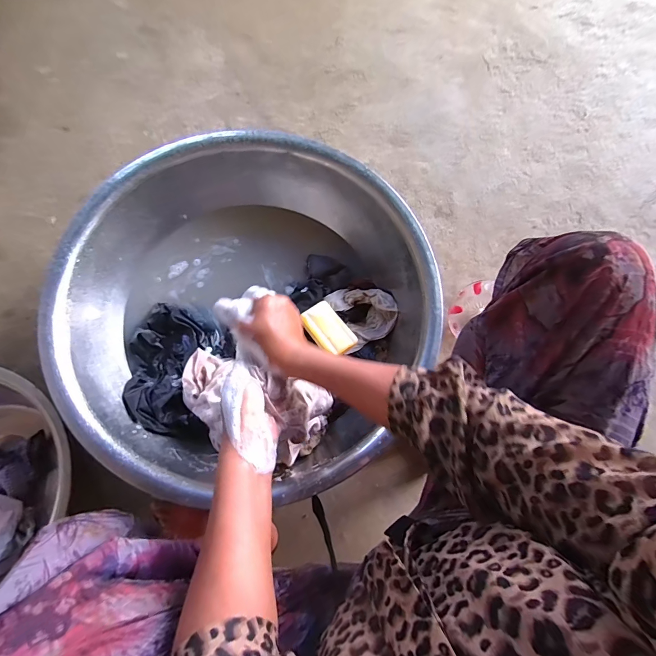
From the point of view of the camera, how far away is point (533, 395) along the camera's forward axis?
371mm

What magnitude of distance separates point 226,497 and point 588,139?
1272 mm

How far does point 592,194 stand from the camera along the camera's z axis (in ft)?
3.08

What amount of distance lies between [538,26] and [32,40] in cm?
149.1

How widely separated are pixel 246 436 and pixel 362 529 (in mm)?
447

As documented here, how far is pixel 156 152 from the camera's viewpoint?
656 millimetres

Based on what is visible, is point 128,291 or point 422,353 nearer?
point 422,353

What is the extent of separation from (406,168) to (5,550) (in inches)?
45.26

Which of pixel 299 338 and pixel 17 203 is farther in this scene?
pixel 17 203

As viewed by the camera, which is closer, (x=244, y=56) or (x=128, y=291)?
(x=128, y=291)

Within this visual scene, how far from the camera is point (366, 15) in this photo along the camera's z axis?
1051 millimetres

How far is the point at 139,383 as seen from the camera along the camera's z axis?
0.66 meters

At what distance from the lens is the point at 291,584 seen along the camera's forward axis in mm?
378

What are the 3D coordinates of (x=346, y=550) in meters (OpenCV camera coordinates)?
(0.035, 0.413, 0.654)

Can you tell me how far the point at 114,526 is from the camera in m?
0.41

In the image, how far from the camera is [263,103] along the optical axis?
38.14 inches

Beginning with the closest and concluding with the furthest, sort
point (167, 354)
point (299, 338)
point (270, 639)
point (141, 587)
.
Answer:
1. point (270, 639)
2. point (141, 587)
3. point (299, 338)
4. point (167, 354)

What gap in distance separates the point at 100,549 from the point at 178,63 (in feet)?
3.85

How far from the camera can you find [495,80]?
3.350 ft

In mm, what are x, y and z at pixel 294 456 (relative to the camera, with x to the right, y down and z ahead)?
(-57, 219, 601)

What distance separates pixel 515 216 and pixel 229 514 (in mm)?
937

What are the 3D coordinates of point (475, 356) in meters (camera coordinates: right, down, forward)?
(0.182, 0.035, 0.436)

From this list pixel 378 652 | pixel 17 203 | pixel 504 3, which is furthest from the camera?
pixel 504 3
